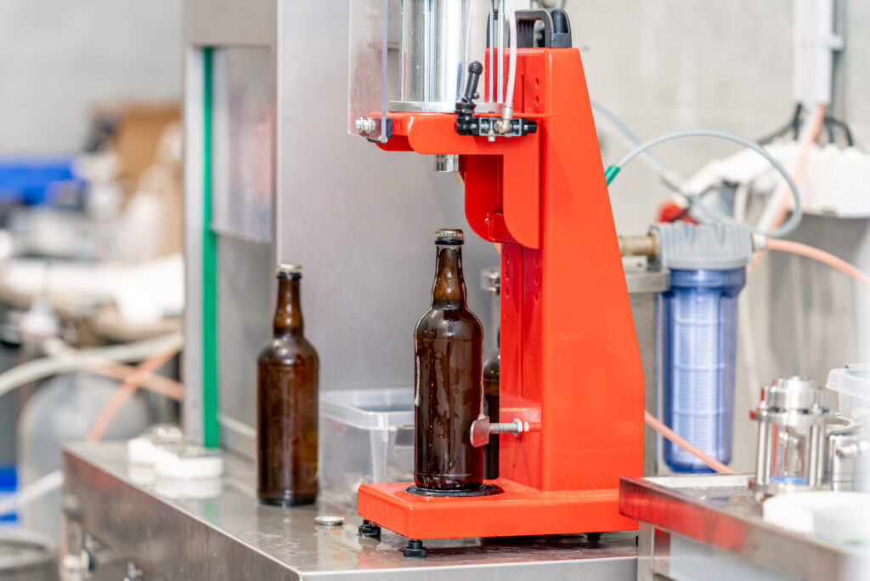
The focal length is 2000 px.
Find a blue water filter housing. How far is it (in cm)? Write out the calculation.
Position in the image: (700, 334)
Edges: (695, 470), (703, 224)
Size in the image = sqrt((703 - 695)^2 + (470 - 224)^2) = 246 px
Real size: about 29.7 cm
Distance = focal length * real size / size in the image = 2000 * 29.7 / 246 = 241.5 cm
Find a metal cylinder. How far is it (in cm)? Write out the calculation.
Position in the image: (791, 437)
Edges: (788, 492), (794, 377)
Size in the image = sqrt((794 - 788)^2 + (492 - 377)^2) = 115 px
Real size: about 11.1 cm
Distance = focal length * real size / size in the image = 2000 * 11.1 / 115 = 193.0 cm
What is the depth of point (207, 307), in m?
2.82
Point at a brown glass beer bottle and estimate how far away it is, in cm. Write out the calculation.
Position in the image: (447, 378)
Edges: (447, 487), (449, 230)
Size in the image = sqrt((449 - 447)^2 + (487 - 230)^2) = 257 px
Real size: about 27.6 cm
Distance = focal length * real size / size in the image = 2000 * 27.6 / 257 = 214.8 cm
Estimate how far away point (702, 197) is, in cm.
273.9
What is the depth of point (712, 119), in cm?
293.4
